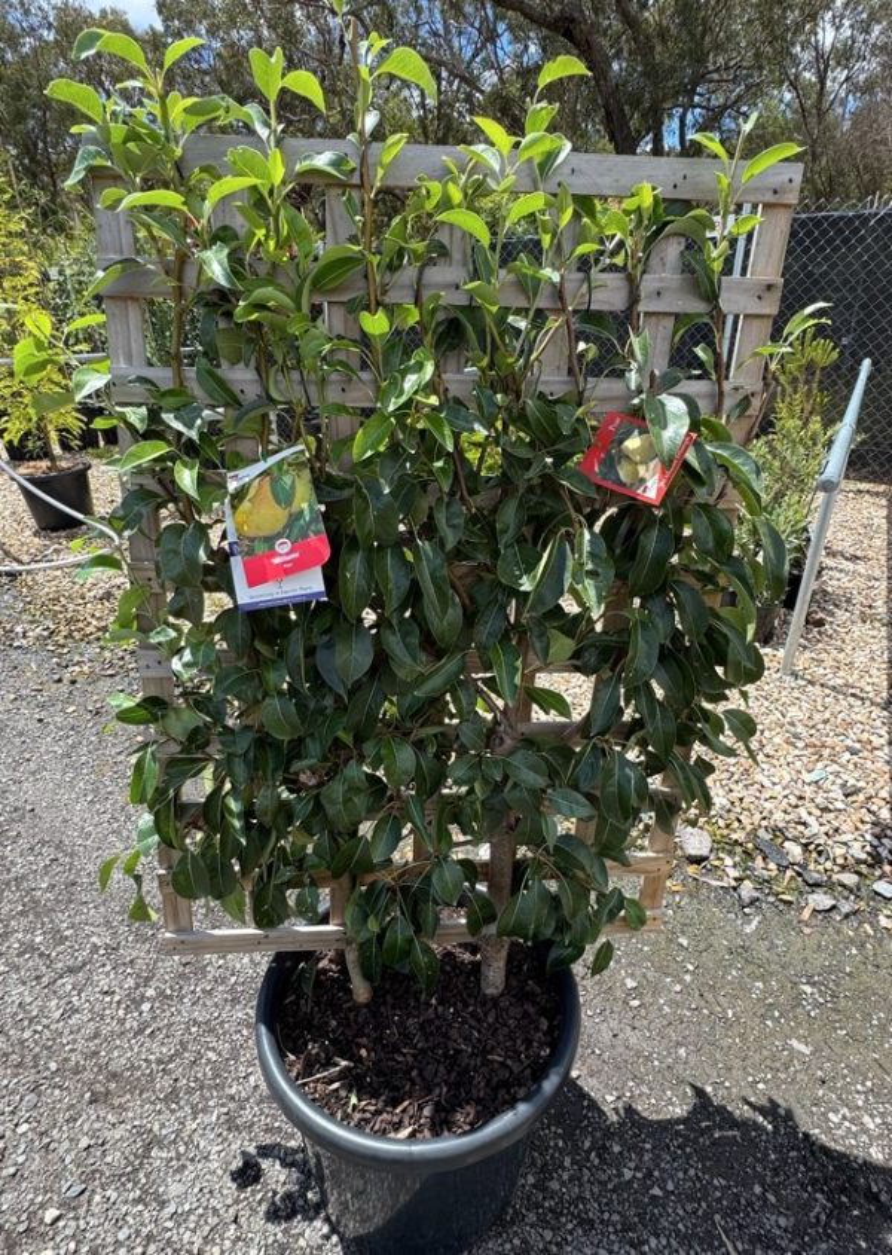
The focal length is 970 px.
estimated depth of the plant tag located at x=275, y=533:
1.06 m
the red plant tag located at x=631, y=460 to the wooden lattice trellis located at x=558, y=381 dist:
0.14 m
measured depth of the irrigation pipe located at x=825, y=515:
2.23 m
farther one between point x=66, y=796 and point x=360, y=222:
point x=66, y=796
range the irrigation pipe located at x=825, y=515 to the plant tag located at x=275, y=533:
1.59 m
